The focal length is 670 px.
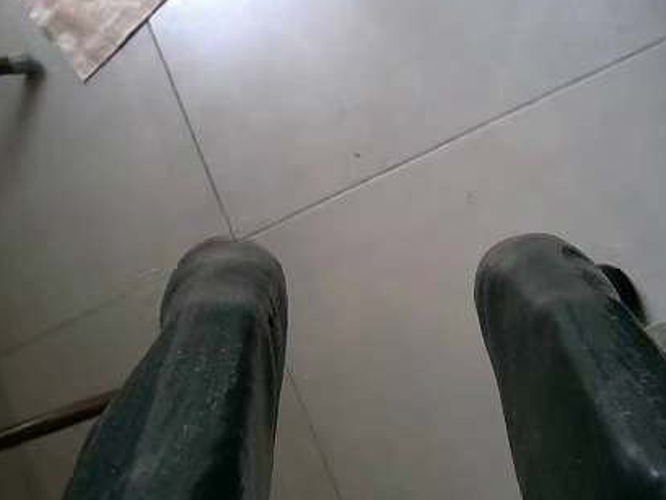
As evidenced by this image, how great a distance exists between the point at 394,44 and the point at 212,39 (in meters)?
0.205

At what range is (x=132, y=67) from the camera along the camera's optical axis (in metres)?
0.754

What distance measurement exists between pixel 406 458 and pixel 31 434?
1.309ft

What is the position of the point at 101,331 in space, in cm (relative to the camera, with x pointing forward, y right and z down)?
(79.1, -27.6, 9.7)

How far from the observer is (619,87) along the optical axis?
2.039 ft

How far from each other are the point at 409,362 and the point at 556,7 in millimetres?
381

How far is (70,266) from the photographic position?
2.622 feet

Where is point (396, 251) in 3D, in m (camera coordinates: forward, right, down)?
(0.679, 0.066, 0.002)

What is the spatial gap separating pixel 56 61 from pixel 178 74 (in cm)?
16.3

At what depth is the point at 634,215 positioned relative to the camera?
61.7 centimetres

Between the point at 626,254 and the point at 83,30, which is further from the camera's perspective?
the point at 83,30

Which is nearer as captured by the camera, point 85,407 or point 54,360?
point 85,407

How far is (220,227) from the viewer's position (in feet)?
2.397

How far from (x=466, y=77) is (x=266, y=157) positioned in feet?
0.742

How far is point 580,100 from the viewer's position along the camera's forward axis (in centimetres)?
63.0

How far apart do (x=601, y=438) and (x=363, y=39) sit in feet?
2.195

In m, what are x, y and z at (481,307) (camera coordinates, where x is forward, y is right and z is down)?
(0.106, 0.024, 0.009)

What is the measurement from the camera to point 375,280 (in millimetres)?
684

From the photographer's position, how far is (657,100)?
0.613 meters

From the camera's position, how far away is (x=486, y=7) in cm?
65.4

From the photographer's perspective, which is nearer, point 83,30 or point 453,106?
point 453,106
